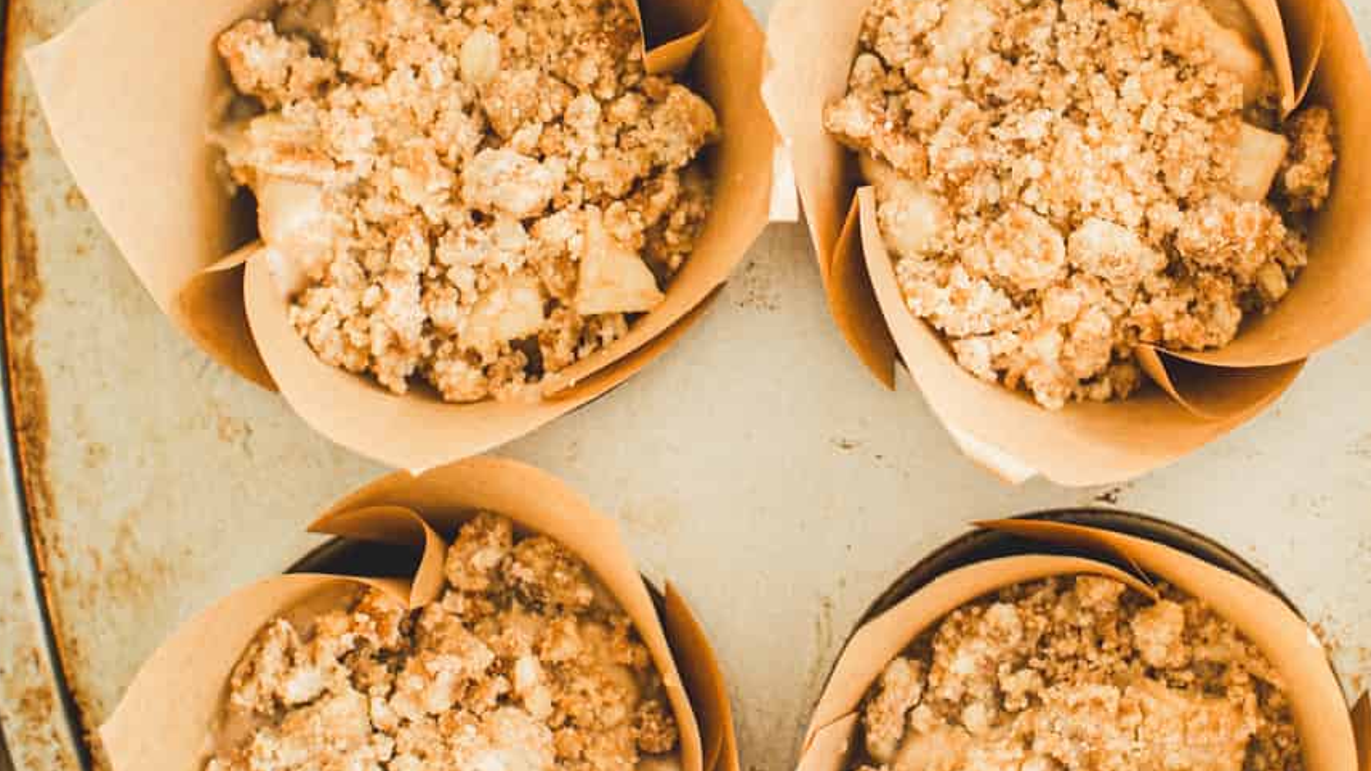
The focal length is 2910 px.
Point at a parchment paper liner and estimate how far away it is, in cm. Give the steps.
Position in the image: (209, 231)
Edge pixels: (64, 156), (763, 116)
Span in pixels = sqrt((763 - 64)^2 + (156 - 116)^2) = 700 px
True span: about 8.9 cm
Depth = focal length * true span / span in pixels = 2910 * 8.9 / 700 = 37.0 cm
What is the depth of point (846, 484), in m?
0.400
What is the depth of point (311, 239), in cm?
37.5
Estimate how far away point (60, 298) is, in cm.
40.6
